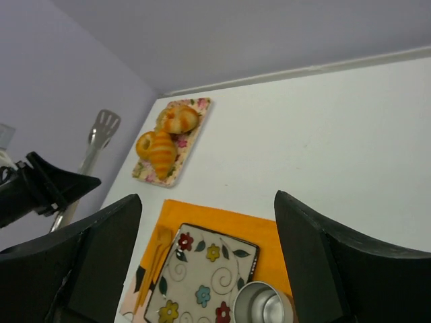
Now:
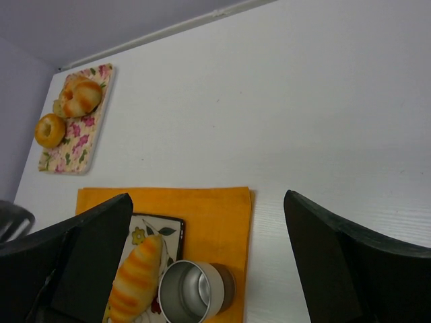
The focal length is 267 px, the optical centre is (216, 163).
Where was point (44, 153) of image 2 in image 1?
[138, 163]
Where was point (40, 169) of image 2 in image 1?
[133, 176]
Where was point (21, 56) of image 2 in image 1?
[137, 82]
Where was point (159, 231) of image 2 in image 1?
[233, 252]
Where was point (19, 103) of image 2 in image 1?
[127, 118]
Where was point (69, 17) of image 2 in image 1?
[184, 57]
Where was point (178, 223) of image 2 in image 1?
[254, 248]
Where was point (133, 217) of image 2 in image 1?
[209, 233]
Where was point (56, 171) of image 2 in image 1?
[146, 180]
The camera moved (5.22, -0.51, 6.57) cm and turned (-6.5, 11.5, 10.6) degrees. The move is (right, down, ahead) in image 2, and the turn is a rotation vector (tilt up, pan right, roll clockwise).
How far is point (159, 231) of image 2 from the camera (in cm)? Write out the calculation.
Same point in image 1: (233, 252)
Lens distortion: small
Corrected for the turn = (233, 252) rotated by (6.5, -11.5, -10.6) degrees = (193, 220)
Disparity in x = 193 - 159 = 34 px
Pixels from centre = 193 - 216 = -23 px
Depth = (focal length * move right - pixels from centre * move ahead) / disparity = (267 * 5.22 - (-23) * 6.57) / 34 = (1393.74 - (-151.11)) / 34 = 1544.85 / 34 = 45.4 cm
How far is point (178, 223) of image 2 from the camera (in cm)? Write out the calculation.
Same point in image 1: (254, 248)
Lens distortion: small
Corrected for the turn = (254, 248) rotated by (6.5, -11.5, -10.6) degrees = (212, 212)
Disparity in x = 212 - 178 = 34 px
Pixels from centre = 212 - 216 = -4 px
Depth = (focal length * move right - pixels from centre * move ahead) / disparity = (267 * 5.22 - (-4) * 6.57) / 34 = (1393.74 - (-26.28)) / 34 = 1420.02 / 34 = 41.8 cm
